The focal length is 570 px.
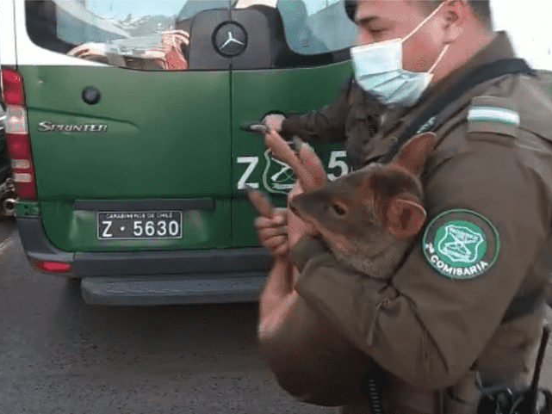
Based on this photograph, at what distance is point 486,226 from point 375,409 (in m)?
0.53

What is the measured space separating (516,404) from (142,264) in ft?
7.27

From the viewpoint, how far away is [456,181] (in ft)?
3.04

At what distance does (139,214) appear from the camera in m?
3.02

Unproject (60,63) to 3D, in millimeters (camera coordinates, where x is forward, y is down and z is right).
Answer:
(2795, -707, -1058)

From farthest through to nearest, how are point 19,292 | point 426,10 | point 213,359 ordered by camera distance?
point 19,292 → point 213,359 → point 426,10

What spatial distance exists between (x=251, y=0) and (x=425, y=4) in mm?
1885

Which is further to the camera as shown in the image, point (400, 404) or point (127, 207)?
point (127, 207)

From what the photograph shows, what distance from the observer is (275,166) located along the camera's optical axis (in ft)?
9.80

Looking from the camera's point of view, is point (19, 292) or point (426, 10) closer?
point (426, 10)

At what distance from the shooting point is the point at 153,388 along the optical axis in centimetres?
294

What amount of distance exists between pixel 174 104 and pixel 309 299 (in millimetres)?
2077

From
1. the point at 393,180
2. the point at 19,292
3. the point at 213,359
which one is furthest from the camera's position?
the point at 19,292

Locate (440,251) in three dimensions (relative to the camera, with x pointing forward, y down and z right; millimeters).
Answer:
(914, 71, 261)

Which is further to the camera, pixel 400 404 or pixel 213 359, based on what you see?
pixel 213 359

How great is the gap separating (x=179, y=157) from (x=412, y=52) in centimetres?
192

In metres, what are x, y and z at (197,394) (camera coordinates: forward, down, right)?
(2.89, 0.95, -0.40)

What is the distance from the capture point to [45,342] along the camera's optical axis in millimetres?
3422

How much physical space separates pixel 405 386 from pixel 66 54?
7.78ft

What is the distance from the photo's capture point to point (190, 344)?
3385 mm

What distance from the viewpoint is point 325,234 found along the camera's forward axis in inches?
38.5

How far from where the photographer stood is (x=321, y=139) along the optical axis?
111 inches

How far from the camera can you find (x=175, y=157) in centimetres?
296
